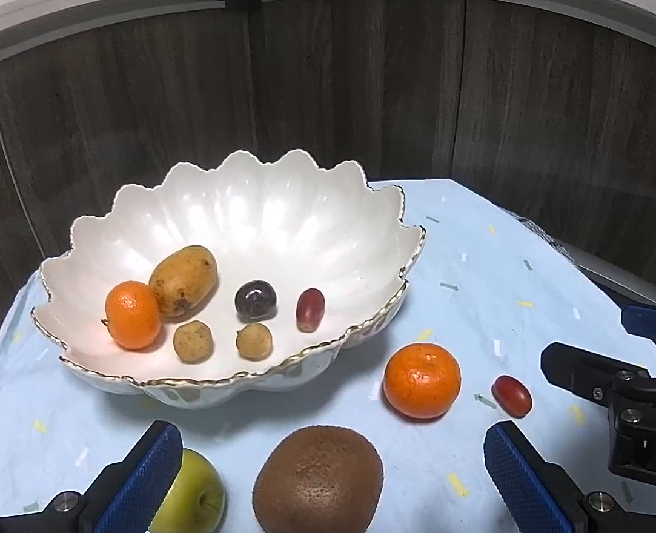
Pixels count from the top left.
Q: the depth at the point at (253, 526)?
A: Somewhere near 0.148 m.
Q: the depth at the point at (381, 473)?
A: Somewhere near 0.148 m.
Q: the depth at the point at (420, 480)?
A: Somewhere near 0.168 m.
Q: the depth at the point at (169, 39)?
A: Somewhere near 0.455 m.
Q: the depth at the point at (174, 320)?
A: Somewhere near 0.260 m.
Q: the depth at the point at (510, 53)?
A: Somewhere near 0.366 m.
